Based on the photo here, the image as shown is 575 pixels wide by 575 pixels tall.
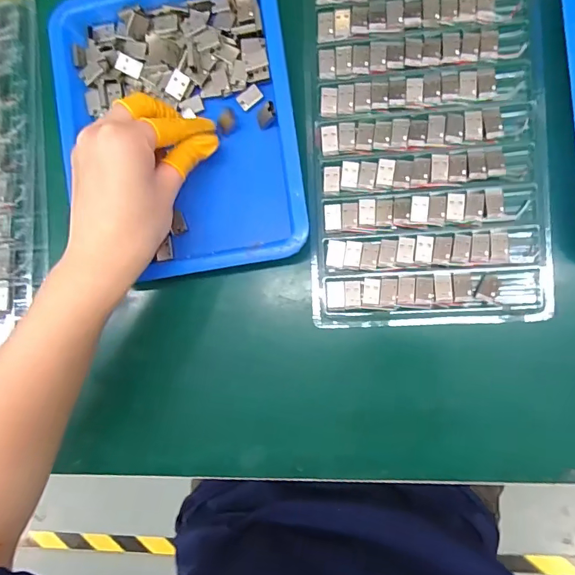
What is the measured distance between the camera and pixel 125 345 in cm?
35.4

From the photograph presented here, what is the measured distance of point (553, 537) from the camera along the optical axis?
92.0cm

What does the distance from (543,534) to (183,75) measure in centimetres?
116.5

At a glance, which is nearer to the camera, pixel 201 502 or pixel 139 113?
pixel 139 113

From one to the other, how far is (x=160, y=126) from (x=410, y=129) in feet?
0.549

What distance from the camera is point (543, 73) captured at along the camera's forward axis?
0.947 ft

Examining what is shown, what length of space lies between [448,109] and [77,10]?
0.291 meters

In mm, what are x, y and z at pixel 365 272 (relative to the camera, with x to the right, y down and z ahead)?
(57, -10, 301)

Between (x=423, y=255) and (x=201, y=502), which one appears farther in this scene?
(x=201, y=502)

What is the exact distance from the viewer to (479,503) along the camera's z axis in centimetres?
43.2

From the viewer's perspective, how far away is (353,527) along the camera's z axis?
1.019 ft

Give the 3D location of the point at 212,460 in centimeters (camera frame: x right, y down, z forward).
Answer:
(-5.6, 13.4, 32.8)

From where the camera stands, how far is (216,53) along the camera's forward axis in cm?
33.0

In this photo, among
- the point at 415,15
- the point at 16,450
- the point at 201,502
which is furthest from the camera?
the point at 201,502

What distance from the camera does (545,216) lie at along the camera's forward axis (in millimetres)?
278

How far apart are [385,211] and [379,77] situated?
0.097 meters

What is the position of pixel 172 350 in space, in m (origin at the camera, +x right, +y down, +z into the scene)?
(-0.091, 0.051, 0.350)

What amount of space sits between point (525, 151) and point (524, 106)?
32 mm

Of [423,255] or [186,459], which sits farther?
[186,459]

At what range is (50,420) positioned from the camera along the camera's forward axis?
11.19 inches

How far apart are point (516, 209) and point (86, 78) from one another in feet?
1.084

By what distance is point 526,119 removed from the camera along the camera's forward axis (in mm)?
285

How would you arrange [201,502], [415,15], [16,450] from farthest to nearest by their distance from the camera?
[201,502]
[415,15]
[16,450]
